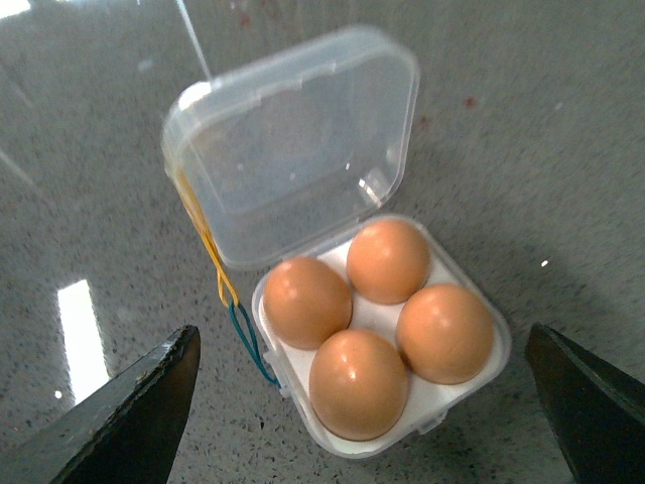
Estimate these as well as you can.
> Would the egg at (359,373) go between two walls 9 centimeters apart? Return JSON.
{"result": true}
> i need the depth for the egg at (359,373)
(in centimeters) Return JSON.
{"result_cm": 15.3}
